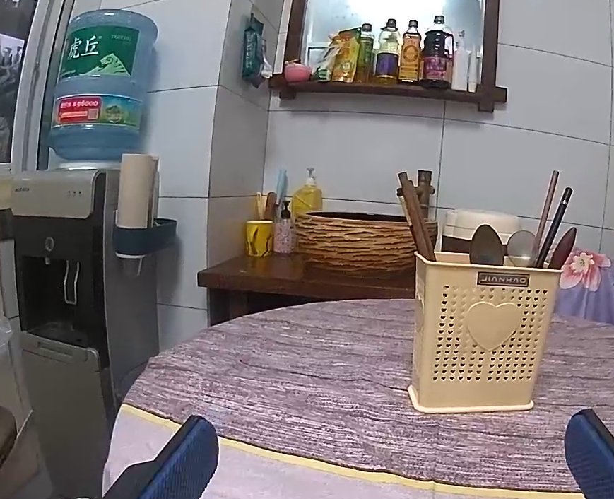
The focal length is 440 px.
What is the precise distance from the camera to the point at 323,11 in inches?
54.05

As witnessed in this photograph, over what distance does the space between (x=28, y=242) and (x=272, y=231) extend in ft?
2.40

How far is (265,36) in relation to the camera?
51.61 inches

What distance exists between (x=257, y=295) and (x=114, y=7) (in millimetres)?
1029

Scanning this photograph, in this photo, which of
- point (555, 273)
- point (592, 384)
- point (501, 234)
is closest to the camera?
point (555, 273)

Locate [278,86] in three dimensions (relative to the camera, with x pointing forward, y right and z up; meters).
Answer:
(1.395, -0.111, 0.547)

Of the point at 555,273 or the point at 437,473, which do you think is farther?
the point at 555,273

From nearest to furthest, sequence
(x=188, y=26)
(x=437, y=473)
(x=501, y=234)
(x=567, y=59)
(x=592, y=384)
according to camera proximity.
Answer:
1. (x=437, y=473)
2. (x=592, y=384)
3. (x=501, y=234)
4. (x=188, y=26)
5. (x=567, y=59)

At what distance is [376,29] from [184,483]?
1.46m

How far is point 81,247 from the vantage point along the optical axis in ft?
2.98

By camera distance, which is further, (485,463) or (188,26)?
(188,26)

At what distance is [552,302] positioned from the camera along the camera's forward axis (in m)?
0.37

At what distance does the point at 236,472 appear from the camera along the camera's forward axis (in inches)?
11.98

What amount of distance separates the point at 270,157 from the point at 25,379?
1.06m

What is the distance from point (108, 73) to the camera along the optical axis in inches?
36.23

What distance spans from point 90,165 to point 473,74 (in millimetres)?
1123

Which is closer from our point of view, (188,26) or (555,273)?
(555,273)

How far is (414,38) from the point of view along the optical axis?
1.24 meters

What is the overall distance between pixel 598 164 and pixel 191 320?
1384 millimetres

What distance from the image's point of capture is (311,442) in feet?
1.15

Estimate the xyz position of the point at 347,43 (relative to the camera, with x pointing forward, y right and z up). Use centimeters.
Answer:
(129.1, 10.6, 66.8)

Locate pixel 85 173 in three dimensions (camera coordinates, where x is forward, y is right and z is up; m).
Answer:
(0.883, -0.508, 0.178)

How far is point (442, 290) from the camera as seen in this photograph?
0.38m
